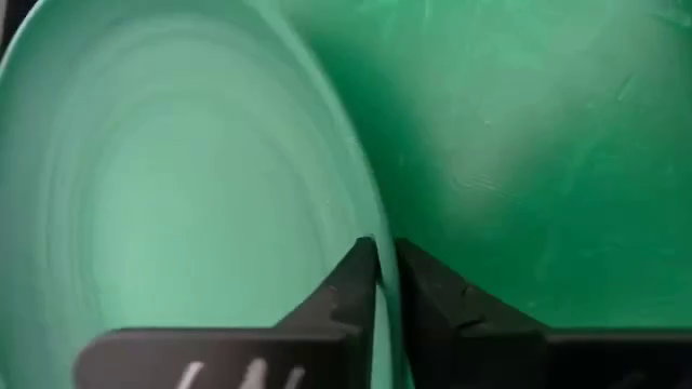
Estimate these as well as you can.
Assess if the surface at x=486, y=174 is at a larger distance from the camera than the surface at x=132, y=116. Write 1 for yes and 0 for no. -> 0
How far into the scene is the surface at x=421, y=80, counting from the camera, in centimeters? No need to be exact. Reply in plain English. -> Its depth is about 11cm.
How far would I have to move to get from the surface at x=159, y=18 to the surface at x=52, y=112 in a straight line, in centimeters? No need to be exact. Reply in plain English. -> Around 8cm, point to point.
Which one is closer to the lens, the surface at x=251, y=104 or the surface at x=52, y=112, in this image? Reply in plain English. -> The surface at x=251, y=104 is nearer.
